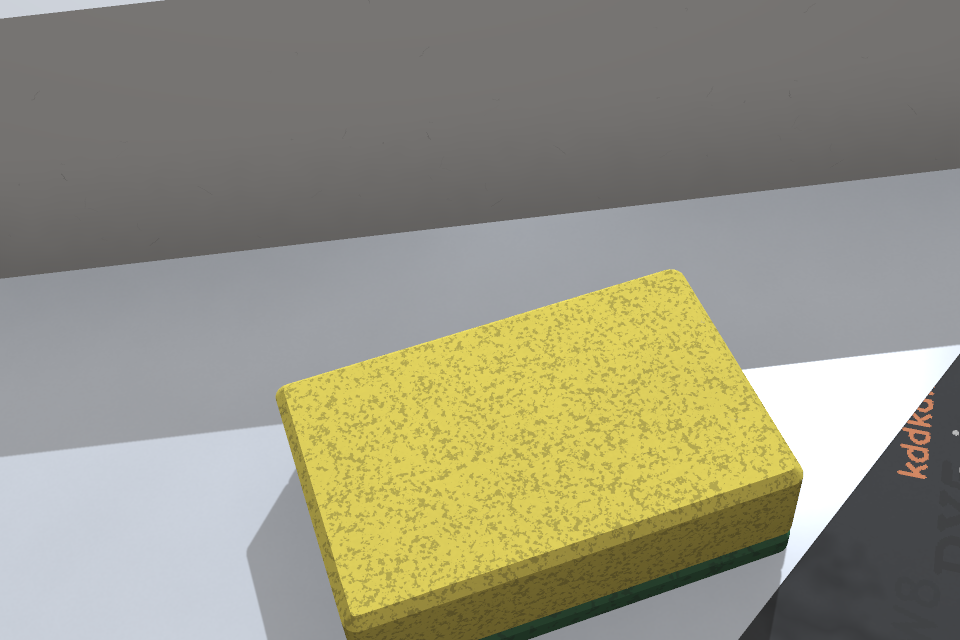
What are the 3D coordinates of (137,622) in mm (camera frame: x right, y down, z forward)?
(-68, 60, 252)

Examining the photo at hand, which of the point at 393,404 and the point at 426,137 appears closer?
the point at 393,404

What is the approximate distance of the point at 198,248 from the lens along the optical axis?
31.5cm

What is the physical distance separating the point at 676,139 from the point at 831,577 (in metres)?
0.110

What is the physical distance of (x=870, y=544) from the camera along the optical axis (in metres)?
0.253

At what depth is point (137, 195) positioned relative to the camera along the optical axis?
11.80 inches

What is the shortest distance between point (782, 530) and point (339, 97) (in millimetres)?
133

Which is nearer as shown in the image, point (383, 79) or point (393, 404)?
point (393, 404)

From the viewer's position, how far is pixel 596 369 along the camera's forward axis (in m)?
0.251

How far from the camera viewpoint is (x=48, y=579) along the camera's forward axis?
0.852 ft

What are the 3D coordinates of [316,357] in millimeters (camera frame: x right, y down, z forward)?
(-38, 9, 293)

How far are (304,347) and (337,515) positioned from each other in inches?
2.79

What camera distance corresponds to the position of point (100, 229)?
30.7cm

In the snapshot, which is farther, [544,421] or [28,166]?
[28,166]

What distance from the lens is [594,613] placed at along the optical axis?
0.244m

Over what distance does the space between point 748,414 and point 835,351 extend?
0.174ft

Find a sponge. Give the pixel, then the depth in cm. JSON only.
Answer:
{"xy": [539, 468], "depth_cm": 23.6}

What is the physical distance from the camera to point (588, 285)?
302 mm
